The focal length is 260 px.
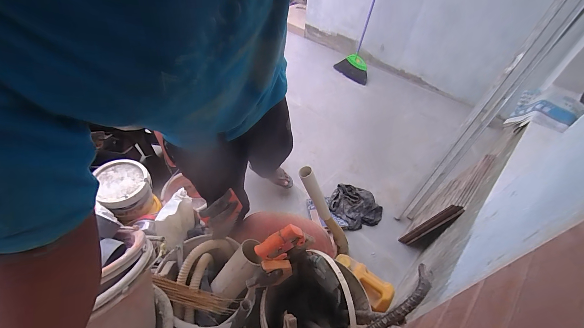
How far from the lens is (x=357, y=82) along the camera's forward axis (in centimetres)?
217.8

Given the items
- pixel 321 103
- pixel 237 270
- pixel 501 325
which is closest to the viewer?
pixel 501 325

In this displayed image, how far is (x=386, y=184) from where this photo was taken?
144.5 centimetres

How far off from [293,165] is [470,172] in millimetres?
897

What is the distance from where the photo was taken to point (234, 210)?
0.758 meters

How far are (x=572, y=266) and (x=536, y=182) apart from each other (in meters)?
0.362

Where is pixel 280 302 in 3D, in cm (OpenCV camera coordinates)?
(-3.8, 45.2, 85.1)

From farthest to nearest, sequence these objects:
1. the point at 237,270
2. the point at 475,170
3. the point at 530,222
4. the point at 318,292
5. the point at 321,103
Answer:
the point at 321,103 > the point at 475,170 > the point at 318,292 > the point at 237,270 > the point at 530,222

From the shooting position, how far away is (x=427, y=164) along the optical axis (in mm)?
1426

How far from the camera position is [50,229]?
253 millimetres

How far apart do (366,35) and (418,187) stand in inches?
62.91

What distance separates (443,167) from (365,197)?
1.395ft

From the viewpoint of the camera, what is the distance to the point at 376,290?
84.1cm

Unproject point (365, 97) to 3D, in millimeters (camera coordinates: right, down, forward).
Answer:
(594, -536, 2099)

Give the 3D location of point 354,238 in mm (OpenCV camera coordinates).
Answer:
(297, 355, 1231)

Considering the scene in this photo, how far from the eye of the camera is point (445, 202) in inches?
42.12

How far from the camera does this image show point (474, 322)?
0.280m

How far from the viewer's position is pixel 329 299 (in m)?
0.881

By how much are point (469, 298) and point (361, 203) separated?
992mm

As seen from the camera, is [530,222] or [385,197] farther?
[385,197]

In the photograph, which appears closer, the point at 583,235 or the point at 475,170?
the point at 583,235

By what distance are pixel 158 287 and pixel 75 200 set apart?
536 mm

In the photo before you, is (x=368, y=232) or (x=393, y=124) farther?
(x=393, y=124)
